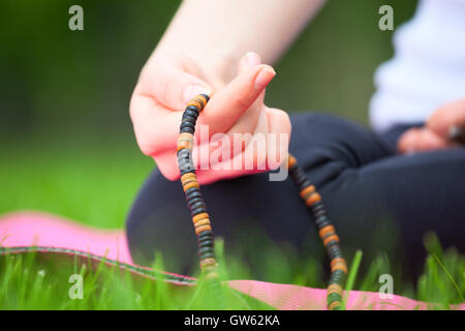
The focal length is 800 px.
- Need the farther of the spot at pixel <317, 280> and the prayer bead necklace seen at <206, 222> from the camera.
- The spot at pixel <317, 280>.
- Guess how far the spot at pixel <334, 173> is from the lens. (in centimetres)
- 73.2 centimetres.
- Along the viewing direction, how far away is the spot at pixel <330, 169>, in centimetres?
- 73.0 centimetres.
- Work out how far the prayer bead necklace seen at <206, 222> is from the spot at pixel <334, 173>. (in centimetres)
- 23.3 centimetres.
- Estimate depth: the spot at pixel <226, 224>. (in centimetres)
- 68.9 centimetres.
